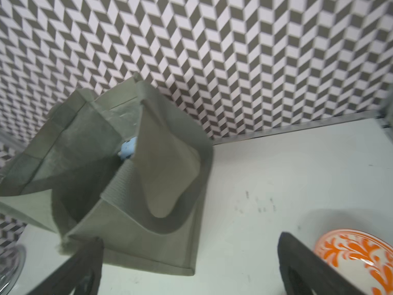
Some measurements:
| fingertip-to-orange-patterned bowl at (361, 256) distance | 36.7 cm |
